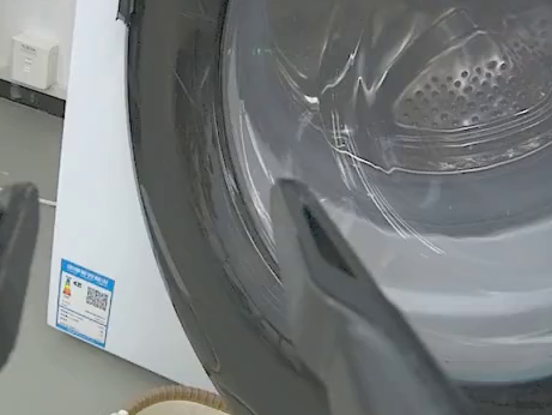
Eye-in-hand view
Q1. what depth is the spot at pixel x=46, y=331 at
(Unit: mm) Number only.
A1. 722

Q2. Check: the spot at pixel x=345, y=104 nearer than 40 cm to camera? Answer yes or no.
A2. No

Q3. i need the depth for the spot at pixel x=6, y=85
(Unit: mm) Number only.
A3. 1200

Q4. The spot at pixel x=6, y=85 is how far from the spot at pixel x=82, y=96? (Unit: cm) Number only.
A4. 80.9

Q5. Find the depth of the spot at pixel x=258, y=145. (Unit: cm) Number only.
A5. 52.4

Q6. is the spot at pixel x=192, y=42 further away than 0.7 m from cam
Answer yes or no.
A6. No

